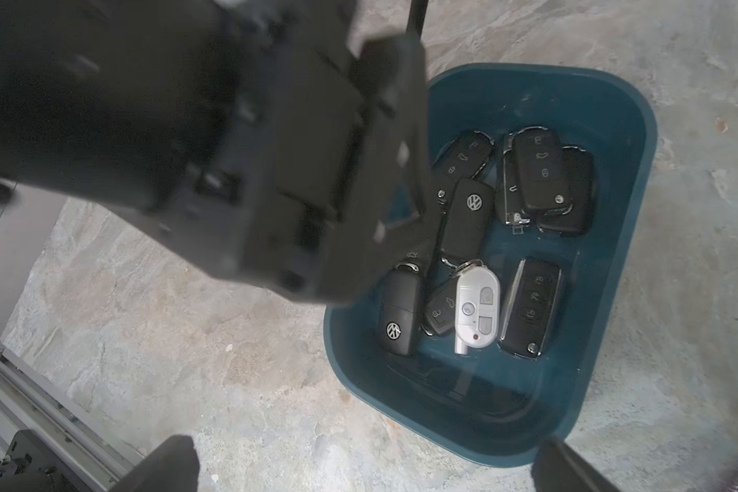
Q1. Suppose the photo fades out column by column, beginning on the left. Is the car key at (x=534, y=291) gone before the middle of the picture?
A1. No.

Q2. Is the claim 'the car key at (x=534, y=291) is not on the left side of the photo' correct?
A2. Yes.

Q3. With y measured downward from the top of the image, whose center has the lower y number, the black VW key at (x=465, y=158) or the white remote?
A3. The black VW key.

